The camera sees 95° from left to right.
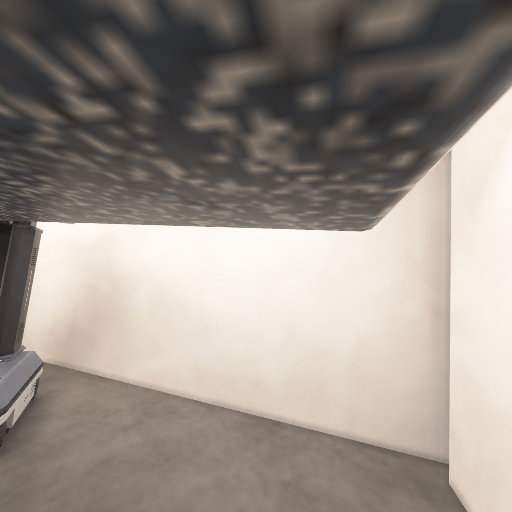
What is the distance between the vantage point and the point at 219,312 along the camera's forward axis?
1.431m

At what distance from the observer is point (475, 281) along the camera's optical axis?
86.8cm

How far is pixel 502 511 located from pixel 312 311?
86.0 cm

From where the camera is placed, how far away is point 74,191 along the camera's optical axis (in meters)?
0.123

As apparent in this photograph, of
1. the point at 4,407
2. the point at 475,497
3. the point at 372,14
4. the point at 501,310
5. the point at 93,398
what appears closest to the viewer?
the point at 372,14

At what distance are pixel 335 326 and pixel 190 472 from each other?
89.4 centimetres

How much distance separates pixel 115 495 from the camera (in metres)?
0.777

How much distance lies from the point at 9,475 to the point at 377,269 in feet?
5.635

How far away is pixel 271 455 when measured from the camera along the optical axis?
3.334 feet

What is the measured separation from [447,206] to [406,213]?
18.8cm

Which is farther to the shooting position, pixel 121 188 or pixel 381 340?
pixel 381 340

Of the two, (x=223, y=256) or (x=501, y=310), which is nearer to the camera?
(x=501, y=310)

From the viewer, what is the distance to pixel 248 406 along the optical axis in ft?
4.329

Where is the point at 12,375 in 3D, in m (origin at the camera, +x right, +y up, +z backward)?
(-1.066, -0.523, -1.014)

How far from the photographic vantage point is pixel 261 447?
1.059 meters

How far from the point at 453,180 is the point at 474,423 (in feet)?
3.212

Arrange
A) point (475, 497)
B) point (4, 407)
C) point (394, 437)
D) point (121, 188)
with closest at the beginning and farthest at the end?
point (121, 188)
point (475, 497)
point (4, 407)
point (394, 437)

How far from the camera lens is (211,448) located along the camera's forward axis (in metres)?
1.025

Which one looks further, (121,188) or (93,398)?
(93,398)

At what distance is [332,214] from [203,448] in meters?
1.281

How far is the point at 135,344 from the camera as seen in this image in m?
1.557

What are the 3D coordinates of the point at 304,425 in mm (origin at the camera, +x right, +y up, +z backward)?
(258, -903, -1233)

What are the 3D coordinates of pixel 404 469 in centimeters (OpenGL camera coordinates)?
(64.4, -92.7, -100.5)
